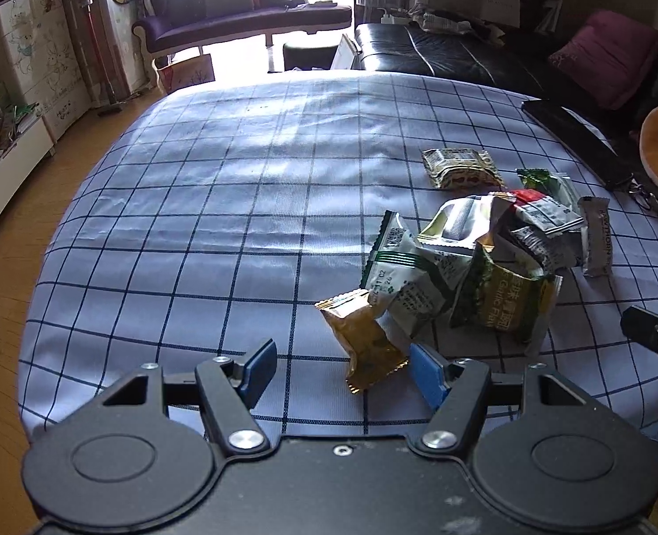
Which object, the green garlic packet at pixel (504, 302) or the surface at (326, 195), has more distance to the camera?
The surface at (326, 195).
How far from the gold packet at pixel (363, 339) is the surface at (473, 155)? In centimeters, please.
18.9 centimeters.
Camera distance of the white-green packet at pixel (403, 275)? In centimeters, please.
16.7 centimeters.
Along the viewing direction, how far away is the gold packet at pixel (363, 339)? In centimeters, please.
16.3 centimeters.
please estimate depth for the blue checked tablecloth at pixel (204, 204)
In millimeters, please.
244 millimeters.
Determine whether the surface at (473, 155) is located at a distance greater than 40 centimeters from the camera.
No.
